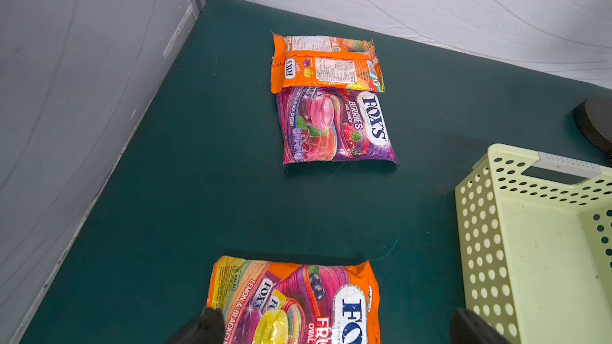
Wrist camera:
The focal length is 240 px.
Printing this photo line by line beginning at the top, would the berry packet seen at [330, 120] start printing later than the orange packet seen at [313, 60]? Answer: Yes.
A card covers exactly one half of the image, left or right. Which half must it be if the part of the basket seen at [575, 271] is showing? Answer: Left.
